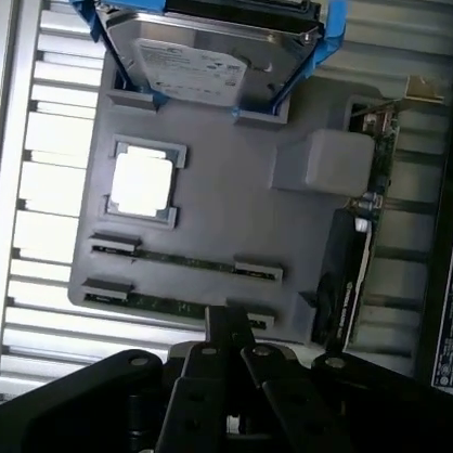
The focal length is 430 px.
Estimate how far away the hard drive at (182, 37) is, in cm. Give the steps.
Real size ≈ 11.1 cm
Opposite edges: (85, 18), (317, 64)
Size in the image = √((317 - 85)² + (64 - 18)²) = 237 px
Depth = focal length · real size / size in the image = 430 · 11.1 / 237 = 20.1 cm
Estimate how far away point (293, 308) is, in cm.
33.4
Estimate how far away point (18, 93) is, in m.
0.34
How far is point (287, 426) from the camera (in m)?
0.07
